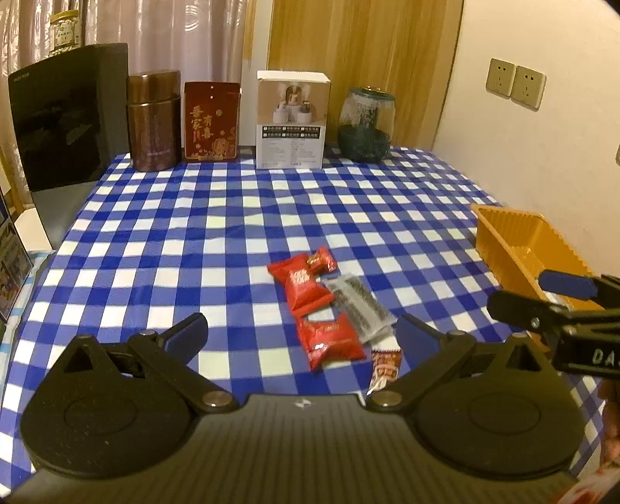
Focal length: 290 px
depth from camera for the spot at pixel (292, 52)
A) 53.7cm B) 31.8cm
A)
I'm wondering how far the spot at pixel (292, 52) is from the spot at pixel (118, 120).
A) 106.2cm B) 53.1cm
B)
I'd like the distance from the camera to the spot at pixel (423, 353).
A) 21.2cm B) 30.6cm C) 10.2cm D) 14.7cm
C)
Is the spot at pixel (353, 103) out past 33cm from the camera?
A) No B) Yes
B)
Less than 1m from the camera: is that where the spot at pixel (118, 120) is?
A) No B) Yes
B)
